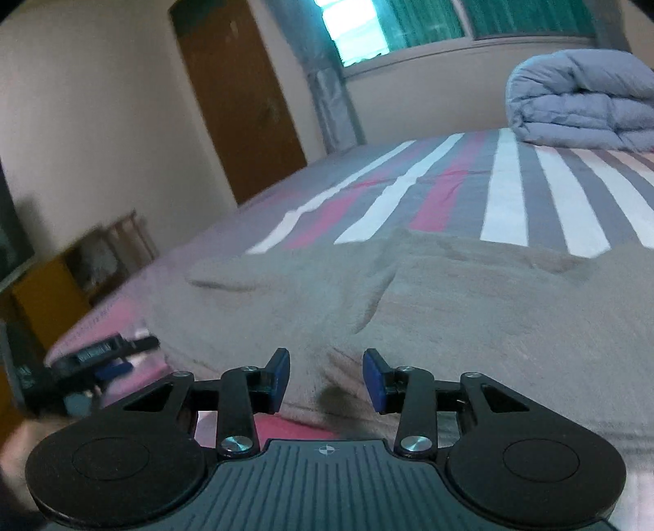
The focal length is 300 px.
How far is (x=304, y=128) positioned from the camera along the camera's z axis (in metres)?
1.581

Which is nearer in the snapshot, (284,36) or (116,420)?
(116,420)

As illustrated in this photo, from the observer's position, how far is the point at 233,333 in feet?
0.819

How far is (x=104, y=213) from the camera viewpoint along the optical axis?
1.318 m

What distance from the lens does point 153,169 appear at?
155.5 cm

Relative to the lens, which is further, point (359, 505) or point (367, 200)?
point (367, 200)

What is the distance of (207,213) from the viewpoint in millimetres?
1878

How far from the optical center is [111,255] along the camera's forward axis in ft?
4.412

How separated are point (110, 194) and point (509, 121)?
6.126 ft

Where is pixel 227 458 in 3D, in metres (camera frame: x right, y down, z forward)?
(-0.022, 0.036, 0.053)

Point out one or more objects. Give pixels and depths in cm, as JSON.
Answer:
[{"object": "striped bed", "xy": [511, 196], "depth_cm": 35.6}]

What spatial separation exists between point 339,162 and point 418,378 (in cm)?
104.3

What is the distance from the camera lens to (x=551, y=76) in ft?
1.525

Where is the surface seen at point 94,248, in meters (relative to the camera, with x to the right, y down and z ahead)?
(-1.253, -0.193, 1.250)

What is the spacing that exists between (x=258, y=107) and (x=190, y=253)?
1.386 meters

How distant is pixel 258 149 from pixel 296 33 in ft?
2.504

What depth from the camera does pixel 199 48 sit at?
1.576m

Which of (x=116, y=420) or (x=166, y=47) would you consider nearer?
(x=116, y=420)
